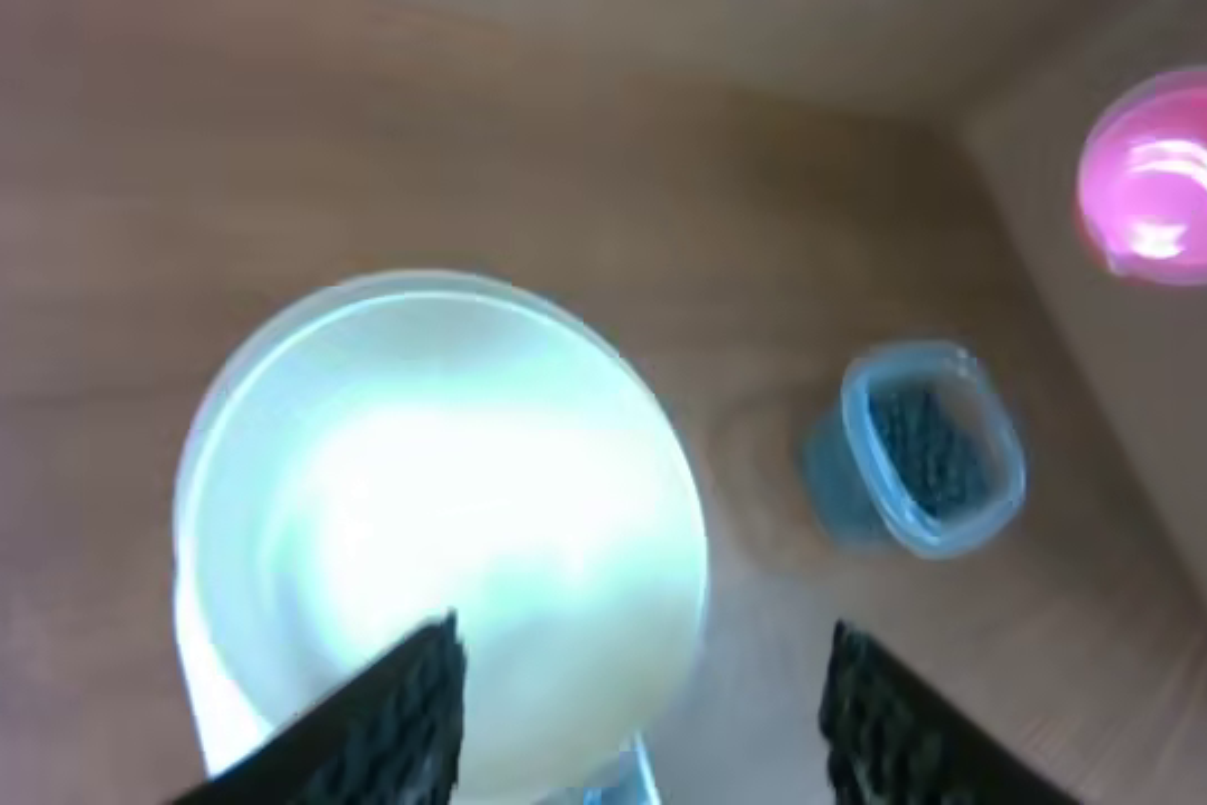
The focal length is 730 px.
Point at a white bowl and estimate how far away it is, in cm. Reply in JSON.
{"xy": [434, 468], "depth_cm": 28.9}
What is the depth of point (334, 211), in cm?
35.5
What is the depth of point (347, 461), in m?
0.266
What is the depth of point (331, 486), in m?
0.261
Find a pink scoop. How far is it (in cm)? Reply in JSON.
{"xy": [1199, 175], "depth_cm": 27.4}
